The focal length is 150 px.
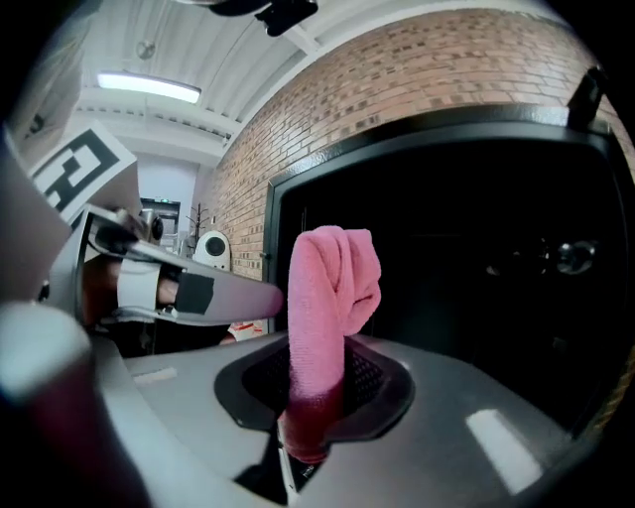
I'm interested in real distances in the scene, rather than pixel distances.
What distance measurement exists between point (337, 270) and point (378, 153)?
0.286 feet

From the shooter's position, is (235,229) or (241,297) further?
(235,229)

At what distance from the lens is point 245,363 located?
54 mm

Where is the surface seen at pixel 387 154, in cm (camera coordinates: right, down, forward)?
(4.6, -6.9, 8.7)

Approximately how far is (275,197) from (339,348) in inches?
6.67

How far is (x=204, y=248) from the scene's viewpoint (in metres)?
1.052

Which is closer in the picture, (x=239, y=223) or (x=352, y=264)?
(x=352, y=264)

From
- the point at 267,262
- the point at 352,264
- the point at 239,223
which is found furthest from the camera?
the point at 239,223

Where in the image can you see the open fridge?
(475, 259)

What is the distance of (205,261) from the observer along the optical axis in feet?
3.428

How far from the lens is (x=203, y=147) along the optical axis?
62.80 inches

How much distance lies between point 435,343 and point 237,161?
193.7 cm

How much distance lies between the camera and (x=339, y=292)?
0.294ft

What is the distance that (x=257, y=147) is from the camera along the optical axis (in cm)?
100.5

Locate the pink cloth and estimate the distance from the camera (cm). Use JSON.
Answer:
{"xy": [332, 289], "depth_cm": 8.8}

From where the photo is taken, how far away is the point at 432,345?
0.286 metres

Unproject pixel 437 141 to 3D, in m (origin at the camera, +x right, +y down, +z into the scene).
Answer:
(0.071, -0.069, 0.065)

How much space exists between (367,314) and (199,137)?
115.07 inches

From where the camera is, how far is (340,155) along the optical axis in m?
0.111
